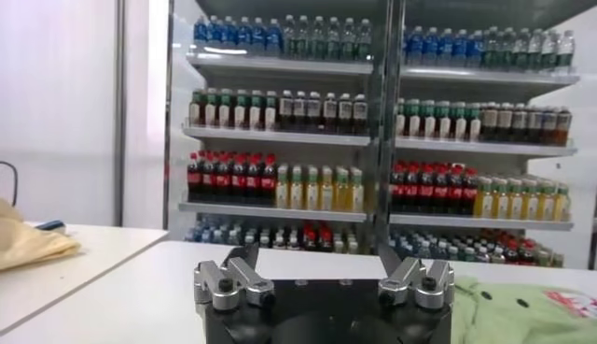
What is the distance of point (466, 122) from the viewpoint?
1.47m

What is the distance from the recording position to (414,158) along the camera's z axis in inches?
68.28

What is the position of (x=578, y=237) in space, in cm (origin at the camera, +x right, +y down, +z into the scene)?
(135.4, 29.3, 147.4)

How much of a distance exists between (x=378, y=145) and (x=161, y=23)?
1.71 metres

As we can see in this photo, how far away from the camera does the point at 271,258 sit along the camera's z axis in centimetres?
60.1

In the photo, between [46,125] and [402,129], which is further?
[46,125]

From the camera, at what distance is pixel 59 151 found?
2035mm

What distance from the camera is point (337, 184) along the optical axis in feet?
4.86

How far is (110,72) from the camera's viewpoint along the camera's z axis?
2.02 metres

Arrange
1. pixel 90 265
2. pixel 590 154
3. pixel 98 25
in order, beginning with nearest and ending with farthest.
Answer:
1. pixel 90 265
2. pixel 590 154
3. pixel 98 25

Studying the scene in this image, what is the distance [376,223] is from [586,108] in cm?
113.4

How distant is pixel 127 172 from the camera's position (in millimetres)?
2124

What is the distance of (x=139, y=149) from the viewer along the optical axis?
6.938 feet

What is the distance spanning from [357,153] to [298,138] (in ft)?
1.48

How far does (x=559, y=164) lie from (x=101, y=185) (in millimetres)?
2716

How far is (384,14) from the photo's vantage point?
1.39 m

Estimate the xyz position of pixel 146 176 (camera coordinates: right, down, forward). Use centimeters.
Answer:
(-105.3, -0.5, 212.9)

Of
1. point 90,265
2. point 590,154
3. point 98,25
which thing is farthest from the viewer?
point 98,25

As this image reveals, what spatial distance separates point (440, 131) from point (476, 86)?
35.9 centimetres

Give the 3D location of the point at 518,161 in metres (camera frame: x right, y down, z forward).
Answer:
(1.278, -0.091, 1.775)

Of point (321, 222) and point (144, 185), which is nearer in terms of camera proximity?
point (321, 222)

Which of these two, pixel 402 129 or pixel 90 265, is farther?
pixel 402 129

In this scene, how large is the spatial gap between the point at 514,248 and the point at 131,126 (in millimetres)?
2366
